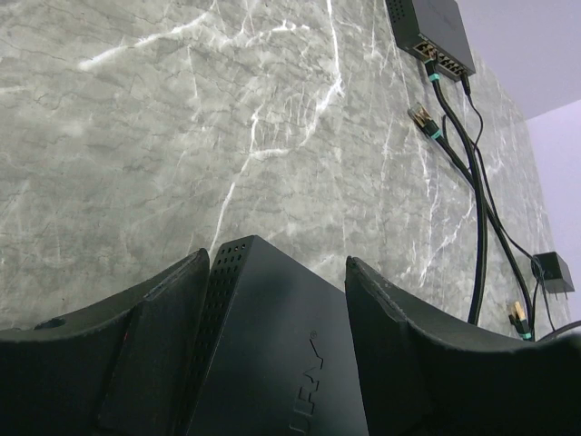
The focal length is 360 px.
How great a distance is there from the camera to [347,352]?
0.539ft

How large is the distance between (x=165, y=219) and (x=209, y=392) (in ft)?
0.230

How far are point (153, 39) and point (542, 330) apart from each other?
575mm

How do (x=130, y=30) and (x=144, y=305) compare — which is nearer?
(x=144, y=305)

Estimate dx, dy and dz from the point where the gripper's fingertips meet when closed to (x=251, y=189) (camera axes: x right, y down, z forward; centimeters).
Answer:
(-1.4, -3.4, 3.3)

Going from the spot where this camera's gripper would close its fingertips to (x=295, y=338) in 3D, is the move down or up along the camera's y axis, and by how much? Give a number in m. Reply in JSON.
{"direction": "down", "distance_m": 0.030}

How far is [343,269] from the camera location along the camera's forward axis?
0.219 meters

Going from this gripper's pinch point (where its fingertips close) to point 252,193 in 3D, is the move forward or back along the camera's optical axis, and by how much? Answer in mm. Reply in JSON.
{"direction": "forward", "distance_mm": 34}

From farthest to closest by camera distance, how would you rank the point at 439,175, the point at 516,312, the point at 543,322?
the point at 543,322 > the point at 516,312 > the point at 439,175

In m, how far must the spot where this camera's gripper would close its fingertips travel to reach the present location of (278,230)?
0.042

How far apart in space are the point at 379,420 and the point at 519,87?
0.770m

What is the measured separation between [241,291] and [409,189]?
0.216 meters

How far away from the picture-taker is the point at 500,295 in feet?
1.313

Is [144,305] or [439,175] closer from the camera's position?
[144,305]

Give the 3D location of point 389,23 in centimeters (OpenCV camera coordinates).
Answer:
(10.2, -19.9, 35.6)

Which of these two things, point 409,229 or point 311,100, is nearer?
point 311,100

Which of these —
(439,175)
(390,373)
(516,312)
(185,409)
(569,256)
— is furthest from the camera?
(569,256)

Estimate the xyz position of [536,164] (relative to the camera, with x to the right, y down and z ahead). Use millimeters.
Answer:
(517, -116, 735)

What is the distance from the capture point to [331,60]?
264 mm

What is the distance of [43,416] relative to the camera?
0.189ft

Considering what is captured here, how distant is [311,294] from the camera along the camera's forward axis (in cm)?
15.7

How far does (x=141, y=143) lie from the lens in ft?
0.483

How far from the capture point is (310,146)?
22.4 centimetres

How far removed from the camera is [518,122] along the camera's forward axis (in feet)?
2.268

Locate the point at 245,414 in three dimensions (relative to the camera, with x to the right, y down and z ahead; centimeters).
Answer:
(-1.5, 6.7, 12.1)

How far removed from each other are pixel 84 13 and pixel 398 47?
0.302 m

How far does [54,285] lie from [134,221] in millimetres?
35
